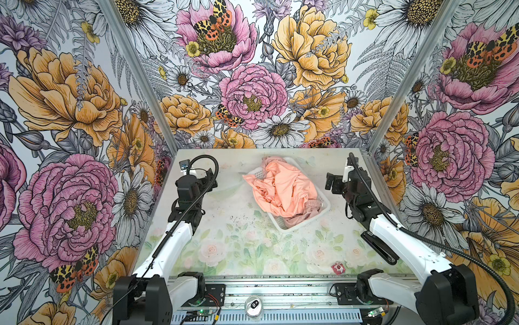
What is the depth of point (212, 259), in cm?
83.9
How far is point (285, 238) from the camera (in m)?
0.895
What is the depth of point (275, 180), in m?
0.925
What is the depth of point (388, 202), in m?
1.035
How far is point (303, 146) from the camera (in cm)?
127.8
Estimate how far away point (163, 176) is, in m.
1.140
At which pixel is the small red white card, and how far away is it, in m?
(338, 268), 0.765 m
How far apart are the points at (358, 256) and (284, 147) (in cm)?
71.2
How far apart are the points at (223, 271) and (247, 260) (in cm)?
10.1
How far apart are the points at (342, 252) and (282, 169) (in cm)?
42.7
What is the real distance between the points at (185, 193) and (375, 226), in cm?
54.8
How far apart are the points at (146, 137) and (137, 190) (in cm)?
25.5
